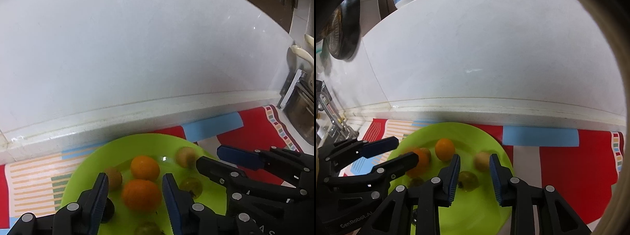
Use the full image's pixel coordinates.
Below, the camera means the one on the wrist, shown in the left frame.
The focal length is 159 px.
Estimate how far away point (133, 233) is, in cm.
13.7
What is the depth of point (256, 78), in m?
0.256
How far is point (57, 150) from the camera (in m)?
0.200
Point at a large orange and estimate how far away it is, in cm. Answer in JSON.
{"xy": [142, 195], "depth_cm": 14.6}
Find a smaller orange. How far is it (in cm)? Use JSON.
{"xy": [145, 167], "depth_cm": 17.6}
